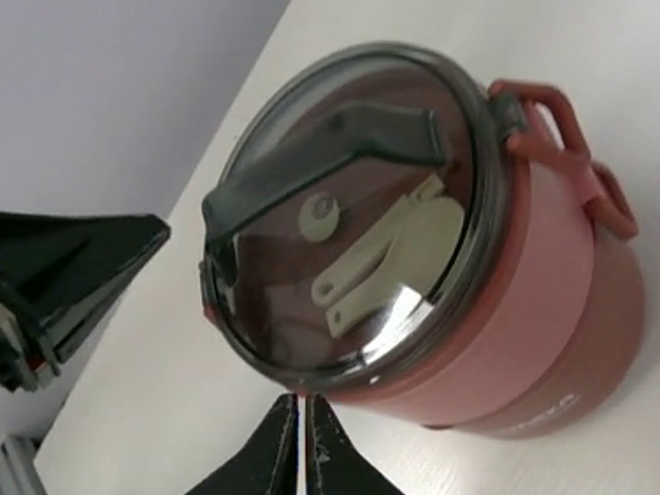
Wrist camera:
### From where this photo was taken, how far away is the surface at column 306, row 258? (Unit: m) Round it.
0.29 m

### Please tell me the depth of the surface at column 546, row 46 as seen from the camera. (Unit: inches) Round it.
18 in

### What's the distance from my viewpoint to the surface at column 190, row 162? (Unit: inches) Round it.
30 in

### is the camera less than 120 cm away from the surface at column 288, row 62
yes

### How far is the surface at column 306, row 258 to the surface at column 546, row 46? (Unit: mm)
262 mm

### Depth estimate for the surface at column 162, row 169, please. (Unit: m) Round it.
0.74 m

